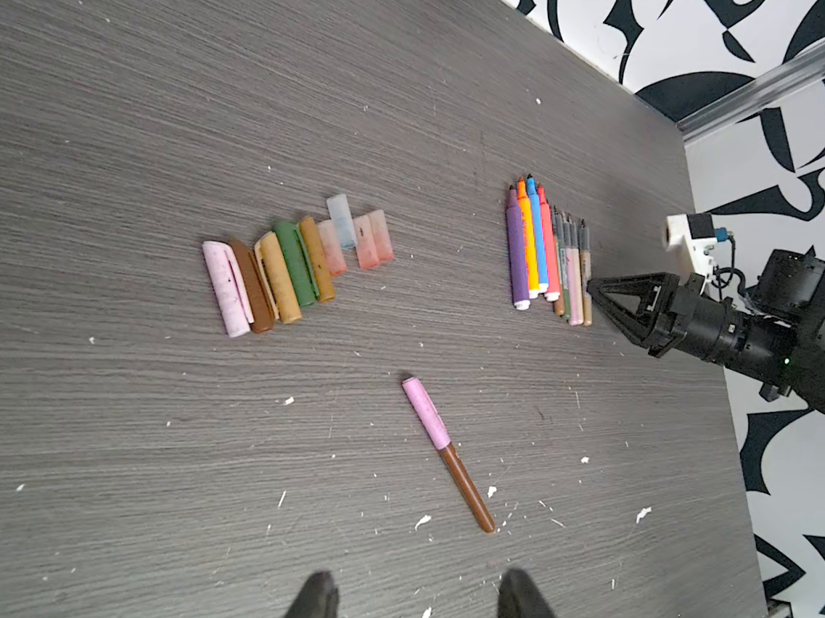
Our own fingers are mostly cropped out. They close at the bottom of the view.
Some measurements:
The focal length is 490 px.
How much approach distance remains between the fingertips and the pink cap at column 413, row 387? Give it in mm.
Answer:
252
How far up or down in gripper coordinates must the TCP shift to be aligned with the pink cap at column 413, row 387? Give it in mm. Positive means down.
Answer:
120
